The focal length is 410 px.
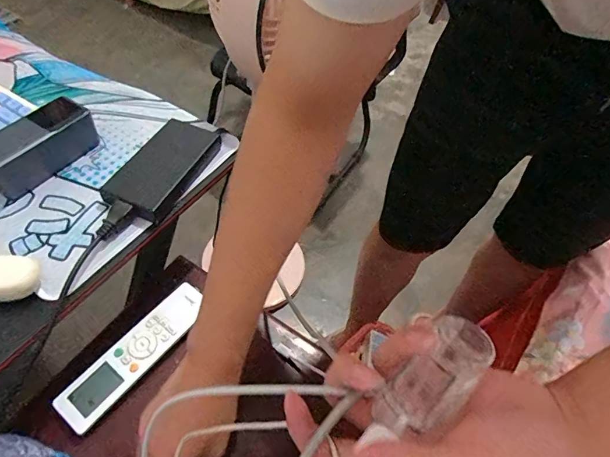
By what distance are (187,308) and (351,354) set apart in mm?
473

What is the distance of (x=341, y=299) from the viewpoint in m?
1.23

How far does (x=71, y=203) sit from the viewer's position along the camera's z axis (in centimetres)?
42.8

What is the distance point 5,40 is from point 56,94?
161 millimetres

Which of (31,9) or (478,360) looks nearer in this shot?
(478,360)

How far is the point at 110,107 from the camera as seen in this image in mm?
533

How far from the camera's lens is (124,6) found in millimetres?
1992

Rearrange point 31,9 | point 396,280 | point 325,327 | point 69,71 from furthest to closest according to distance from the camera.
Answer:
point 31,9, point 325,327, point 396,280, point 69,71

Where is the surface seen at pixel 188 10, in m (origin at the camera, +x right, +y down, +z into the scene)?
(-0.542, -1.011, 1.853)

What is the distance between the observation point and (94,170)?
1.528 ft

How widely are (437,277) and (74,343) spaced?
0.97m

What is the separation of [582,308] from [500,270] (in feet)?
0.72

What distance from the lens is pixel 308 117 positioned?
330mm

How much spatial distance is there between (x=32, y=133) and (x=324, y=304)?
931mm

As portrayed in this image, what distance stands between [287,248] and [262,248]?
25 mm

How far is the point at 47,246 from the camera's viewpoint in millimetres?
393

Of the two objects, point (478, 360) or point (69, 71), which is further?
point (69, 71)

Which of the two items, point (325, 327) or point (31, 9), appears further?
point (31, 9)

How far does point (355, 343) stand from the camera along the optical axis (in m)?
0.88

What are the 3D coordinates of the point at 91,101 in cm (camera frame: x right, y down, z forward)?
(-29.2, -17.5, 53.5)

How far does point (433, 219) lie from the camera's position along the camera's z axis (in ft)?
2.27

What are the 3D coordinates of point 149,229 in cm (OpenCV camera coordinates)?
(-16.7, 0.1, 42.7)

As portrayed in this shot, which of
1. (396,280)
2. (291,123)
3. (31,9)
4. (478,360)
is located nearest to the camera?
(478,360)
